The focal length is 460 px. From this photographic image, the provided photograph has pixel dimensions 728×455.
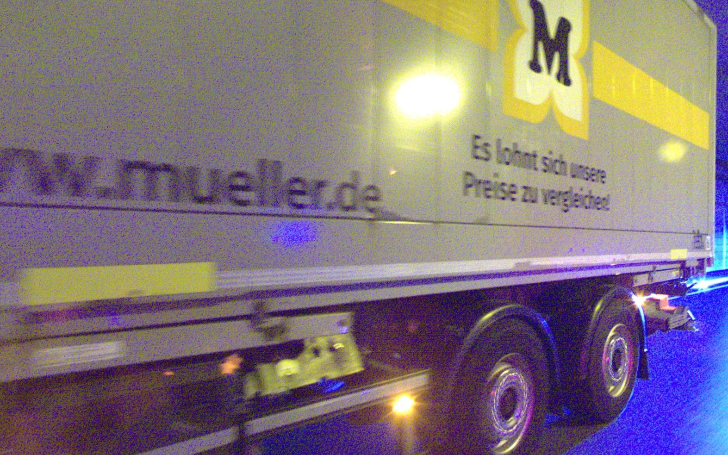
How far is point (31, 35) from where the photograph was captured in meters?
1.20

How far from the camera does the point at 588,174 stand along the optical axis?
10.4 ft

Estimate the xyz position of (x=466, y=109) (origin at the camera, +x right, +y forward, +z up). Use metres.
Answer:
(0.54, 2.41, 0.60)

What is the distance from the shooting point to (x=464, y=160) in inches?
94.8

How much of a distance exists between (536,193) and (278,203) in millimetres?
1725

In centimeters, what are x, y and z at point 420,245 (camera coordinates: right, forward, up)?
(26, 206, -8)

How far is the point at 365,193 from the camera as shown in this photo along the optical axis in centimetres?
207

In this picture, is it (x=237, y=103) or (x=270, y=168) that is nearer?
(x=237, y=103)

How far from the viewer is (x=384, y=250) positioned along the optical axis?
1.94 m

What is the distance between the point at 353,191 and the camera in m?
1.90

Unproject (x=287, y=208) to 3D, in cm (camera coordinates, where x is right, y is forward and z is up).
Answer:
(-29, 176, 7)

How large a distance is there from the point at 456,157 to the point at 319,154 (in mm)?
955

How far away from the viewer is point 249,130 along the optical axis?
1541mm

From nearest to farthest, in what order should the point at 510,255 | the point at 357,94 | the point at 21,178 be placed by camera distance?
the point at 21,178, the point at 357,94, the point at 510,255

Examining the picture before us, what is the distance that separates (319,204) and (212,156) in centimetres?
40

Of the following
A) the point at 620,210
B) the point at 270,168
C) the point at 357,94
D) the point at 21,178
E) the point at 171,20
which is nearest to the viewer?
the point at 21,178

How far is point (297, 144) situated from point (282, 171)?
0.35 feet

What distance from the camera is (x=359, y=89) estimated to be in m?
1.79

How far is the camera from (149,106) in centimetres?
145

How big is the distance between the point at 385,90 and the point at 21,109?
3.90ft

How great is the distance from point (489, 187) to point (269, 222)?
4.17ft

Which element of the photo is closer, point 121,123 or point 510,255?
point 121,123

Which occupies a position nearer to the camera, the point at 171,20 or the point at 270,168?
the point at 171,20
